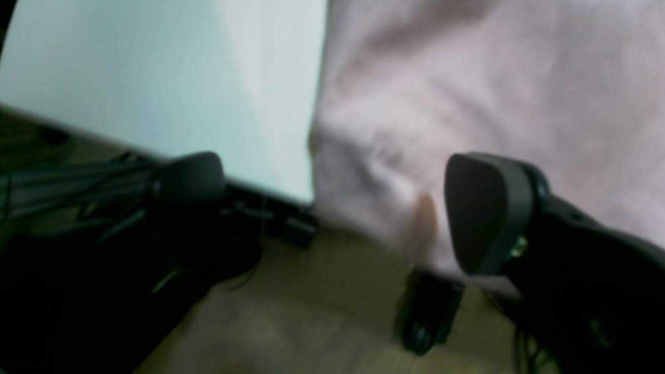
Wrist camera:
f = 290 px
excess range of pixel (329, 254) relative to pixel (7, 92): 27.4 inches.
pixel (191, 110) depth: 5.9 inches.
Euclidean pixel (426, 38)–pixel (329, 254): 30.3 inches.
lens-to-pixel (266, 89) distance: 5.7 inches.
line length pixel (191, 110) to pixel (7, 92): 4.2 inches.
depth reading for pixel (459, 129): 5.5 inches.
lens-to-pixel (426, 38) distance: 5.3 inches.
